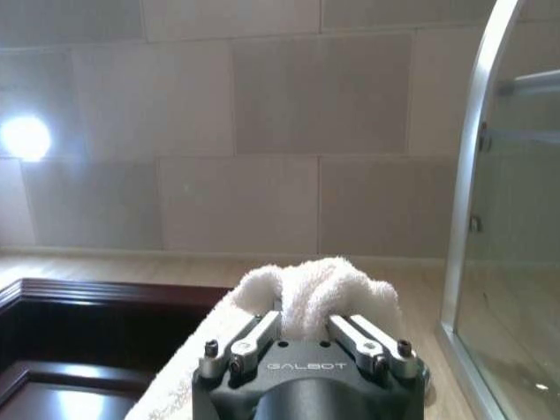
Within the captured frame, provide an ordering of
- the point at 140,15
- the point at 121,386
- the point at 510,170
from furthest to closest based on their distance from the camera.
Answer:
the point at 140,15 > the point at 121,386 > the point at 510,170

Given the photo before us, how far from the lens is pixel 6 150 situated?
116.3 centimetres

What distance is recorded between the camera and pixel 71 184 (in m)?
1.152

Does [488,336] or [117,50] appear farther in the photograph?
[117,50]

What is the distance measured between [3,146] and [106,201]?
45.0 cm

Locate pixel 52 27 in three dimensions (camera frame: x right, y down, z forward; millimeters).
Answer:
(-813, -488, 1028)

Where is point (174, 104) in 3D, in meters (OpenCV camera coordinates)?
(-0.374, -0.282, 1.018)

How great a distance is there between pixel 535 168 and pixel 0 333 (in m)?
1.361

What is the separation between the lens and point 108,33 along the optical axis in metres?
1.002

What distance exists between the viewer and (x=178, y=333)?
33.34 inches

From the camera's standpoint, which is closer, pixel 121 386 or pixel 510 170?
pixel 510 170

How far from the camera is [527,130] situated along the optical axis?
17.92 inches

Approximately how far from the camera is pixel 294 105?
3.132 ft

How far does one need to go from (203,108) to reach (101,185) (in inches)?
19.63

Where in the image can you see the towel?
[306,289]

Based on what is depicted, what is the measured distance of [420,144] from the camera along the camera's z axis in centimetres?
90.8

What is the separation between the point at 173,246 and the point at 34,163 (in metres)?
0.617

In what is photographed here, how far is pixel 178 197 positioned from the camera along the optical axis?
1.091 metres
